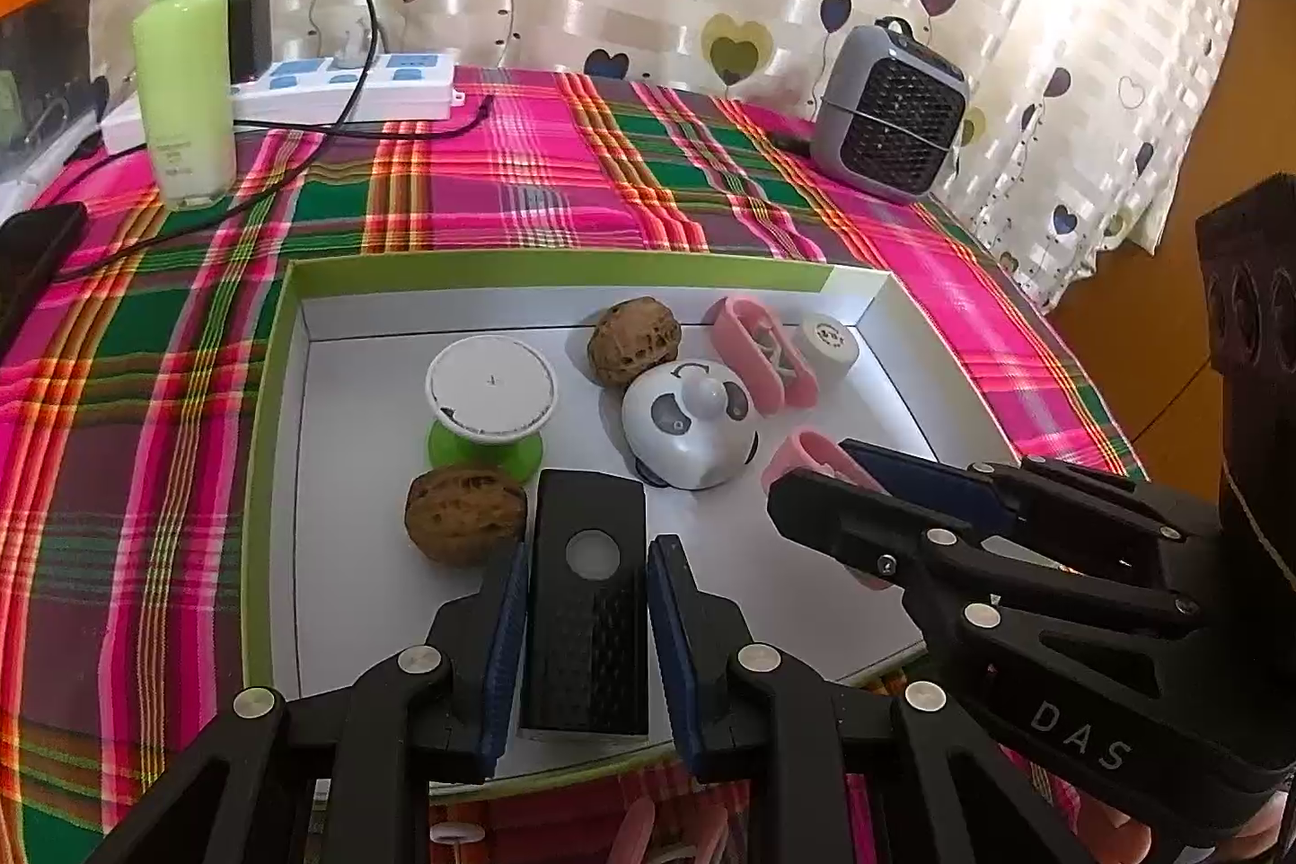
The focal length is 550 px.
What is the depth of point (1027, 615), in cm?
6.7
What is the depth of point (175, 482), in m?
0.132
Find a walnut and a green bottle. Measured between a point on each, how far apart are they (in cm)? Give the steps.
Walnut: at (638, 335), depth ≈ 16.9 cm
Green bottle: at (189, 75), depth ≈ 16.2 cm
Offset in the image plane ≈ 22.8 cm
Depth offset = 16.9 − 16.2 = 0.7 cm
Total distance = √(offset in the image plane² + depth offset²) = √(22.8² + 0.7²) = 22.8 cm
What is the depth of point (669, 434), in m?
0.158
